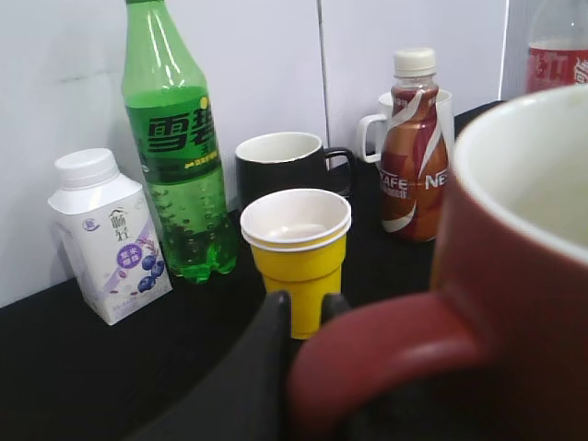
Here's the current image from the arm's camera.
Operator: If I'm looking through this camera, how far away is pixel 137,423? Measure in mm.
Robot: 260mm
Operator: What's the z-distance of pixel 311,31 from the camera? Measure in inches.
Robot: 19.6in
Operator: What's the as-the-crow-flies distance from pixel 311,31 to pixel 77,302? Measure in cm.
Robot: 35.9cm
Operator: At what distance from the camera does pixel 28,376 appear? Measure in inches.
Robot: 11.8in
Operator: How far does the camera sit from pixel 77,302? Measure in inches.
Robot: 14.4in
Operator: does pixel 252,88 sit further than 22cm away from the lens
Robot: Yes
